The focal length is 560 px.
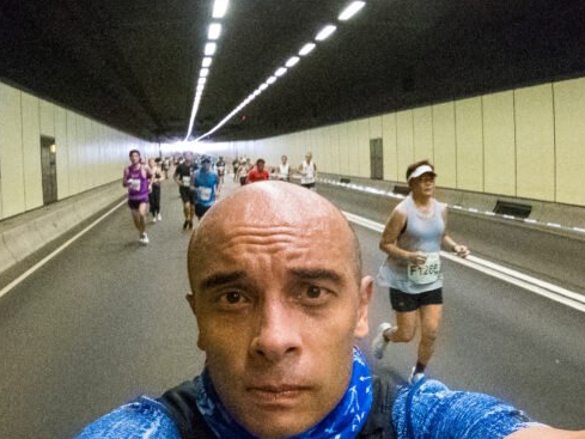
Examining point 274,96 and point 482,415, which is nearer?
point 482,415

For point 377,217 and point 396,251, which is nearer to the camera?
point 396,251

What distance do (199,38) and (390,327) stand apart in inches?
588

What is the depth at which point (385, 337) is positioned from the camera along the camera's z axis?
6.26 metres

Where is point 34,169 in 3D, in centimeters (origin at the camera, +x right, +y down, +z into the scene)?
(-962, -185, 1982)

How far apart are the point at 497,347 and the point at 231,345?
612 centimetres

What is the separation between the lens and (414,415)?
1711 millimetres

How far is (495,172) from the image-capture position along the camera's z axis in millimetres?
19852

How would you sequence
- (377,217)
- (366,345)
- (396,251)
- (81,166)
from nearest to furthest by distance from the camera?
(396,251)
(366,345)
(377,217)
(81,166)

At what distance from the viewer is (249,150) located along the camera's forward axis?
2698 inches

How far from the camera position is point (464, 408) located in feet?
5.59

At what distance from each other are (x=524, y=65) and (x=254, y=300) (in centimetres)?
1763

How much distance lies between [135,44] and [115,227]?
6746mm

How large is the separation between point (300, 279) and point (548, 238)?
14.9m

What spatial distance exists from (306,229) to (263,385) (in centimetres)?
49

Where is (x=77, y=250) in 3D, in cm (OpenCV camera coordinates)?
(-616, 89, 1534)

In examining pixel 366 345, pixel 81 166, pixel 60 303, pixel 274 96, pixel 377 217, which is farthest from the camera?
pixel 274 96

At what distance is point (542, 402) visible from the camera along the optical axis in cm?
529

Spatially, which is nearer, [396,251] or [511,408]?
[511,408]

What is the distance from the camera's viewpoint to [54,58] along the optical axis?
17.2 metres

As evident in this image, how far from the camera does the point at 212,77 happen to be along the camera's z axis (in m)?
29.4

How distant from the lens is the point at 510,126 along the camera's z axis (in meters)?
18.7

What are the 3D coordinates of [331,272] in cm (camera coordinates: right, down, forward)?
(11, 16, 171)
